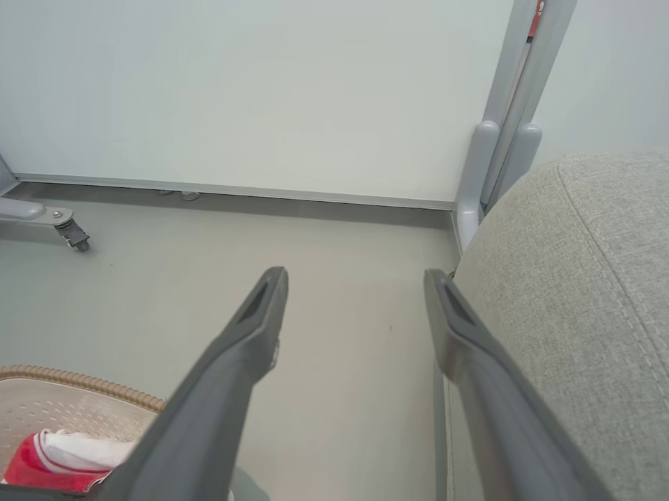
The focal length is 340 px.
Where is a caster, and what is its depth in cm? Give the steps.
Position in the image: (69, 230)
Edge pixels: (62, 223), (86, 249)
Span in the image = √((86 - 62)² + (249 - 223)²) = 35 px
Physical span ≈ 6.1 cm
Distance = focal length · physical span / span in the image = 340 · 6.1 / 35 = 59.3 cm
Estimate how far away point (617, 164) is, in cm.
23.9
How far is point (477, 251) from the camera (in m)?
0.316
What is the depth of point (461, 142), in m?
0.567
